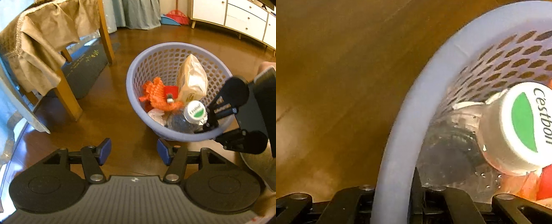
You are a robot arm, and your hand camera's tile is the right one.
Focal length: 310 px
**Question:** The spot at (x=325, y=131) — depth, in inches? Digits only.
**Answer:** 13.0

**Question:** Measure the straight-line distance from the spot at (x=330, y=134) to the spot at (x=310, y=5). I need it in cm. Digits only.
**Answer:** 15.5

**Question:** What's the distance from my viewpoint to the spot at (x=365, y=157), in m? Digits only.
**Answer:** 0.345

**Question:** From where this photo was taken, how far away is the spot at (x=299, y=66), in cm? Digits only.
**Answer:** 32.7

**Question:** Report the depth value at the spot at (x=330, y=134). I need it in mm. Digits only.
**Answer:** 332

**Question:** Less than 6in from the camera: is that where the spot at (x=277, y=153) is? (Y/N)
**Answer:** N

